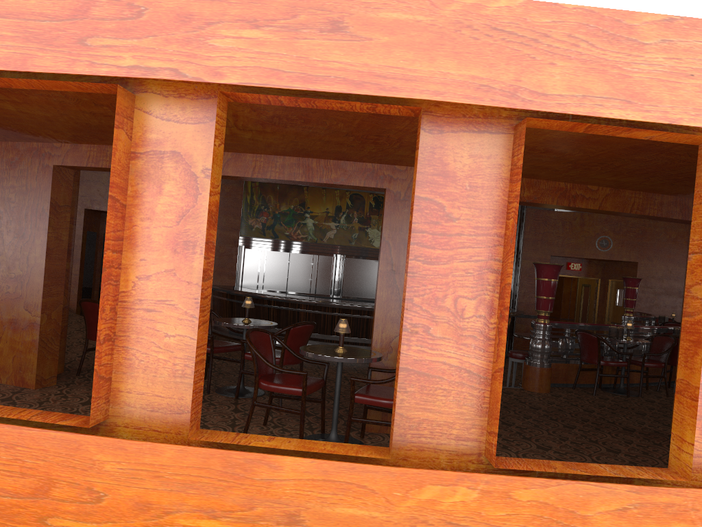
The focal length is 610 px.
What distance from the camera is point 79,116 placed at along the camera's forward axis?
423 cm

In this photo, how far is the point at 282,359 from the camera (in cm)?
572

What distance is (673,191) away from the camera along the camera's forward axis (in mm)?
5140

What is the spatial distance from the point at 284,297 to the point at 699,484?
31.6ft

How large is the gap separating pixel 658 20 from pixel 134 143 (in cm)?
225

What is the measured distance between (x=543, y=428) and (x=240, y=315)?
26.7 ft

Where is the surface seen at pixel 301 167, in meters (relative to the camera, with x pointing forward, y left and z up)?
(5.12, 0.42, 0.88)

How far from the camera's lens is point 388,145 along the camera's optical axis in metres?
4.28

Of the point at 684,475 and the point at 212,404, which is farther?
the point at 212,404

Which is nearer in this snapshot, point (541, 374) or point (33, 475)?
point (33, 475)

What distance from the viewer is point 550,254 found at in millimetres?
15112

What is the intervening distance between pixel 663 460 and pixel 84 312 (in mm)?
5563

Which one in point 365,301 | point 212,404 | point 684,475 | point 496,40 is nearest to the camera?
point 496,40

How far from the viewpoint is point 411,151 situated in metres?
4.45

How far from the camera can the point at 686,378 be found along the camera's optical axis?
2.63 meters

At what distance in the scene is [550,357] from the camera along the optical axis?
26.8 feet

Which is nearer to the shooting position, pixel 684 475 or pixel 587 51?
pixel 587 51

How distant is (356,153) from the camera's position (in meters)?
4.70

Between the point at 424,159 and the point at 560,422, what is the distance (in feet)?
14.4

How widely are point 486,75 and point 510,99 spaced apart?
135mm

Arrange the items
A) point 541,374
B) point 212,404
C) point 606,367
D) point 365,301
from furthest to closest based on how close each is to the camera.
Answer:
point 365,301 → point 606,367 → point 541,374 → point 212,404

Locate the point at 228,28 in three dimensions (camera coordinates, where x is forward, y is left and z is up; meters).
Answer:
(2.43, 0.49, 0.97)

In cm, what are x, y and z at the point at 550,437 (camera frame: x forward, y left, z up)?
(547, -179, -149)
